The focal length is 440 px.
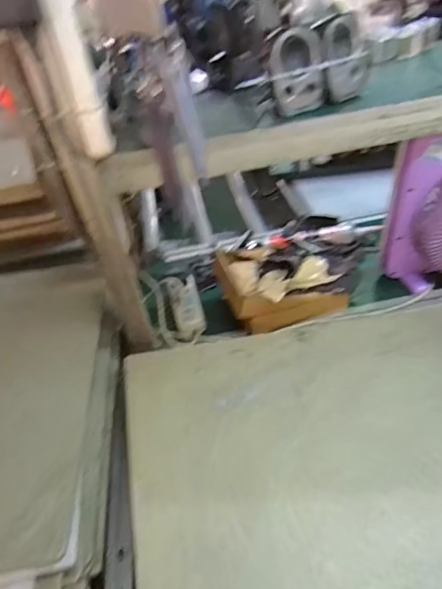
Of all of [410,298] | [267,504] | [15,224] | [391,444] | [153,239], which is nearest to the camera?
[267,504]

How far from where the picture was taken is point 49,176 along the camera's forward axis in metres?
0.611

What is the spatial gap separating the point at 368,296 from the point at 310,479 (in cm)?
49.7

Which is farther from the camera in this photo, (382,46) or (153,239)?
(153,239)

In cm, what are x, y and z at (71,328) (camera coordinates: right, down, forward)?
(-26.8, 6.1, 79.2)

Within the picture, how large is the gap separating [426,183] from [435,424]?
41.2 cm

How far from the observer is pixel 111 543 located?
65.6 centimetres

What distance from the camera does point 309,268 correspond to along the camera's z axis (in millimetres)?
855

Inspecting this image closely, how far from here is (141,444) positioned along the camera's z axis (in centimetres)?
65.3

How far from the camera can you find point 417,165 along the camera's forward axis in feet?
2.507

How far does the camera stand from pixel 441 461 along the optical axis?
61.5 cm

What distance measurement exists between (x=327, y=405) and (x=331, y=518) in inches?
6.80

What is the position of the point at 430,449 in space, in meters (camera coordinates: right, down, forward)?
(0.297, 0.221, 0.628)

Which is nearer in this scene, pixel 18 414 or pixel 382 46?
pixel 18 414

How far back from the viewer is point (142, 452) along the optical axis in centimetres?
64.2

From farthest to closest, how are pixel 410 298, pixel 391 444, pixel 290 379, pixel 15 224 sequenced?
pixel 15 224 → pixel 410 298 → pixel 290 379 → pixel 391 444

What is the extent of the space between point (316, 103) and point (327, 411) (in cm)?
47.2

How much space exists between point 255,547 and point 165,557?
0.107m

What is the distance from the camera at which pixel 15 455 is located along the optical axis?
61.7cm

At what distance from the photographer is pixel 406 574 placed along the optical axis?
1.683 feet

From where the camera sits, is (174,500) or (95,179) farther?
(95,179)

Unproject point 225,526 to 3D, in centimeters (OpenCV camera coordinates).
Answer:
(0.6, 28.8, 54.8)

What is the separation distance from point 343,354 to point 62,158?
1.803 feet
